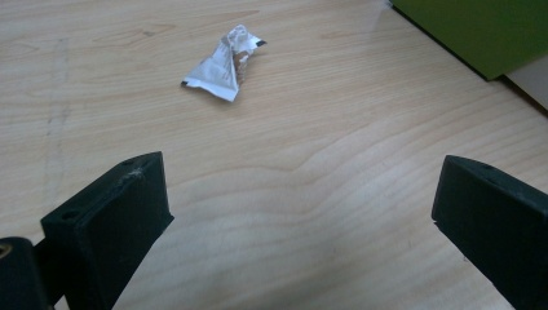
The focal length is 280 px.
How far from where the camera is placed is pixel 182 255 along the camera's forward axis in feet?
0.417

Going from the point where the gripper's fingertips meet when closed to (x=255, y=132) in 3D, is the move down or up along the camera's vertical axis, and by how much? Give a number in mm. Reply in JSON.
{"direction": "up", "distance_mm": 21}

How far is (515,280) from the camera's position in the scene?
67mm

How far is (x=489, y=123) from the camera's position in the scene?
0.571ft

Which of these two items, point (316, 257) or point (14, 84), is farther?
point (14, 84)

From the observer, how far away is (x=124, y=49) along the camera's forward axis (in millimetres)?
215

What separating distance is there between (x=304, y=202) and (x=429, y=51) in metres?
0.166

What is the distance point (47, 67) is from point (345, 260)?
9.36 inches

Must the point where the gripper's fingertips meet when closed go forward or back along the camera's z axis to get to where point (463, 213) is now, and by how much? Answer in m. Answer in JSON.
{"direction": "back", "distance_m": 0.033}

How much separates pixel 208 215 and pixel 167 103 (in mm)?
85

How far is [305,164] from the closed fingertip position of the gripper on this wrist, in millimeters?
43

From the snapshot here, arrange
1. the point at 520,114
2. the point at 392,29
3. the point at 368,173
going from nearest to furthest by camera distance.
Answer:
the point at 368,173 → the point at 520,114 → the point at 392,29

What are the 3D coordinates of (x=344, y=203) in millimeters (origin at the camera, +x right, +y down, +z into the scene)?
(36, 24, 142)

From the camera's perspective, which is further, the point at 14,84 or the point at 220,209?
the point at 14,84

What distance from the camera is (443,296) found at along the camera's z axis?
4.65 inches

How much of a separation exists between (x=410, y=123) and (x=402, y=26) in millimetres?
112

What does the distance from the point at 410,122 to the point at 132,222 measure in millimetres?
163

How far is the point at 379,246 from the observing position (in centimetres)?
13.0

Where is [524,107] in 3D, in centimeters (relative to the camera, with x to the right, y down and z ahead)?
(16.3, -3.1, 18.2)

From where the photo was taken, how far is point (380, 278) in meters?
0.122

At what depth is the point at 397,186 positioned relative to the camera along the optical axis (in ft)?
0.486

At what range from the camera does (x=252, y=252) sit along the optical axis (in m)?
0.128

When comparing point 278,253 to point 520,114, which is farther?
point 520,114

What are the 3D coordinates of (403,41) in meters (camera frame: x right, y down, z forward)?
(0.104, -0.091, 0.223)

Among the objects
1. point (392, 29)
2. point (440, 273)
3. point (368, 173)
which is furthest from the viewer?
point (392, 29)

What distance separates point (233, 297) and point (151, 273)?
38 mm

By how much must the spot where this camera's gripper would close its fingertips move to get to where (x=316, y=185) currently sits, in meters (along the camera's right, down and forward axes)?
(0.012, 0.008, 0.035)
